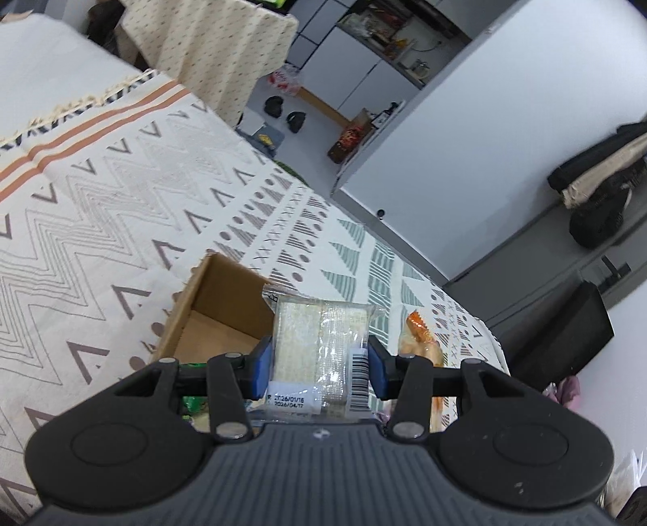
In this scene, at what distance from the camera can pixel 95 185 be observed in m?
0.306

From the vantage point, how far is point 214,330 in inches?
11.94

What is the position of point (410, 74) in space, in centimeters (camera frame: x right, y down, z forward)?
(80.6, -176.7, 221.2)

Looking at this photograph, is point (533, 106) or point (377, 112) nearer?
point (533, 106)

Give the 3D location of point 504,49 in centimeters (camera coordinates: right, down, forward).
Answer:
(81.9, -98.4, 88.0)

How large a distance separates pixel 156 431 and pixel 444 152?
1.523 meters

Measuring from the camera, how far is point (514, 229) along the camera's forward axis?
4.714 feet

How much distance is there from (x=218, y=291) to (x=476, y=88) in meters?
1.399

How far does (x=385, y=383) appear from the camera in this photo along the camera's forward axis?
101mm

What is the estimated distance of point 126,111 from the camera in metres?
0.407

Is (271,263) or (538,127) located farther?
(538,127)

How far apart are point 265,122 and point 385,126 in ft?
2.329

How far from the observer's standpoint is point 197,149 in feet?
1.547

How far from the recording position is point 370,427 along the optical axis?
2.38 inches

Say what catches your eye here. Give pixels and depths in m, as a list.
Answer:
- open cardboard box [218, 307]: 0.296 m

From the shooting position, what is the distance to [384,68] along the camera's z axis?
2.000 meters

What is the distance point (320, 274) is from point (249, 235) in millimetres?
126

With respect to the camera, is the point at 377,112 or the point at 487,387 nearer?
the point at 487,387
